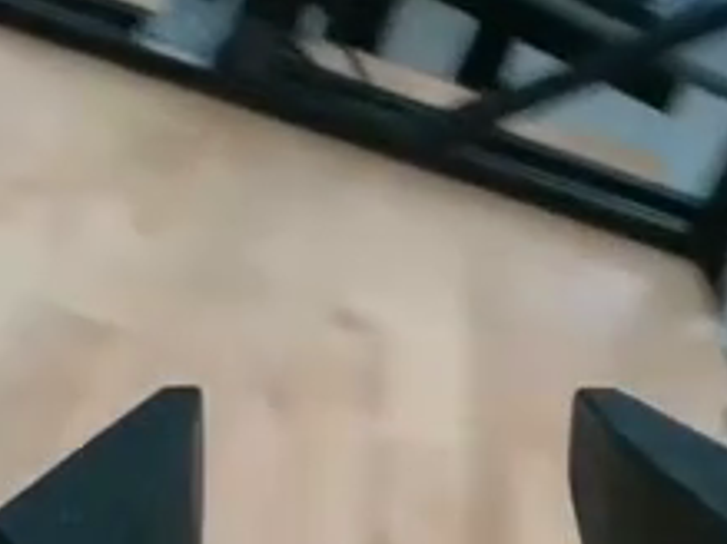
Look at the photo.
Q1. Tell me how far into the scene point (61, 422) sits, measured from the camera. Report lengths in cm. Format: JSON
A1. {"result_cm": 48.1}

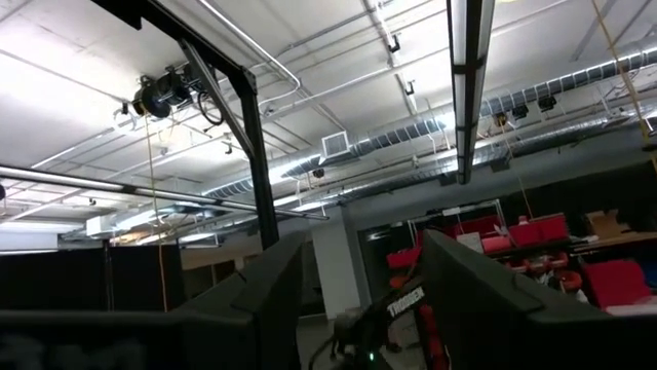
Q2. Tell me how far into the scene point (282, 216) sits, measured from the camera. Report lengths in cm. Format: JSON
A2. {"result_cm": 572.4}

